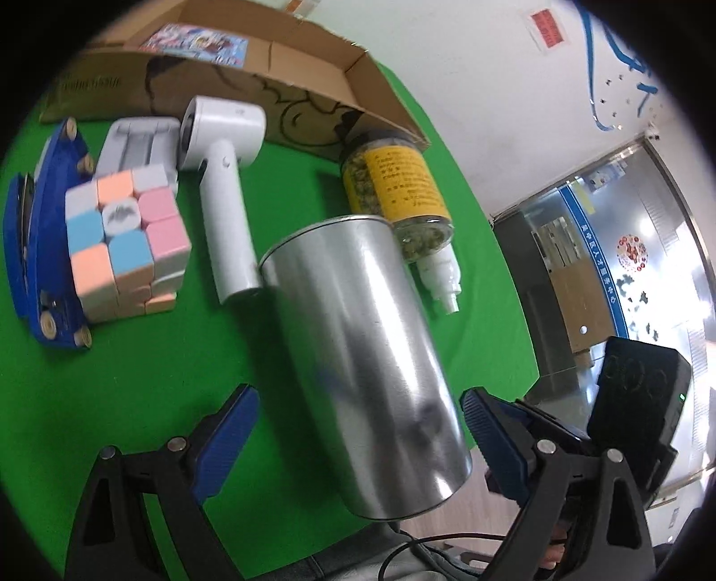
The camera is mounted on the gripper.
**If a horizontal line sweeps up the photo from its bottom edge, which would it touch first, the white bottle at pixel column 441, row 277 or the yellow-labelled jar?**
The white bottle.

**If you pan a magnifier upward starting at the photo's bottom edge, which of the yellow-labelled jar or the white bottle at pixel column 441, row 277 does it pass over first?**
The white bottle.

